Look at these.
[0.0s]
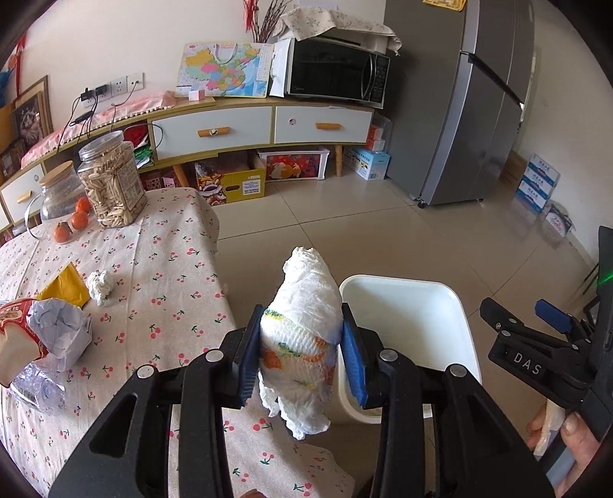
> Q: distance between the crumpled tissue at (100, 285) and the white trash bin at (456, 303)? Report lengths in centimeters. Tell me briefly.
52.8 cm
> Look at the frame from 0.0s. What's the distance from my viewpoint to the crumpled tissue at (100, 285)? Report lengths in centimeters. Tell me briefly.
About 20.8 cm from the camera.
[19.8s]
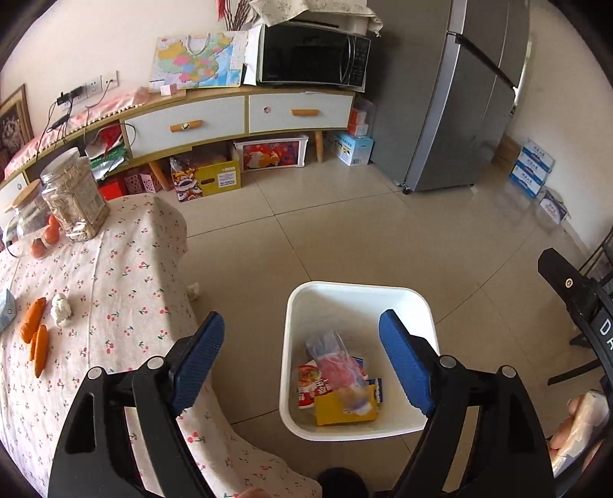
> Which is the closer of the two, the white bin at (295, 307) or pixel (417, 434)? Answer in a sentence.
The white bin at (295, 307) is closest.
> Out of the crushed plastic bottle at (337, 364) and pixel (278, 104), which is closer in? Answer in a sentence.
The crushed plastic bottle at (337, 364) is nearer.
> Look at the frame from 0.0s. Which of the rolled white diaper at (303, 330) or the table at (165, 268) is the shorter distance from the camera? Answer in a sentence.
The rolled white diaper sits closer.
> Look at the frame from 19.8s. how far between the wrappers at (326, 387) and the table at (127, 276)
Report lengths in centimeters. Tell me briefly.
~38.4 cm
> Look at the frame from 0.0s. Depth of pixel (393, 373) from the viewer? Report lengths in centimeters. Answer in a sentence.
Pixel (393, 373) sits about 6.6 cm away.
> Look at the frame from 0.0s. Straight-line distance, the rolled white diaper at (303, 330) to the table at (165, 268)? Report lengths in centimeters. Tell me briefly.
Around 25.5 cm, point to point.
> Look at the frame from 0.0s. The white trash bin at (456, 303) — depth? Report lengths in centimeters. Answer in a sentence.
I'd say 33.7 cm.
